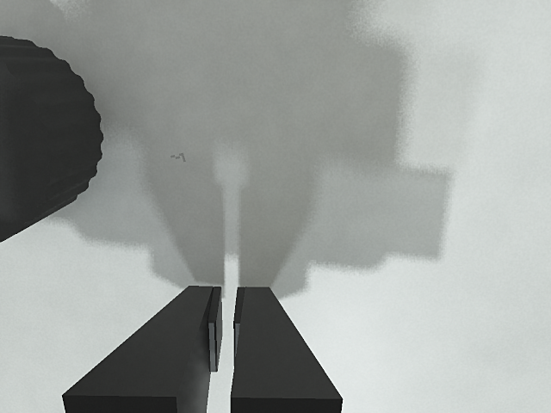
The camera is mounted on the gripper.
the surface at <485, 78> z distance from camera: 0.130 meters.
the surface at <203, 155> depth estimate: 0.142 meters.
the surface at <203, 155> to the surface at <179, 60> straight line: 0.027 meters.
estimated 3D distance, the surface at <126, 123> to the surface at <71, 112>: 0.018 meters.
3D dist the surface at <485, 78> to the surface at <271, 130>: 0.060 meters.
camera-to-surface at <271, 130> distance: 0.138 meters.
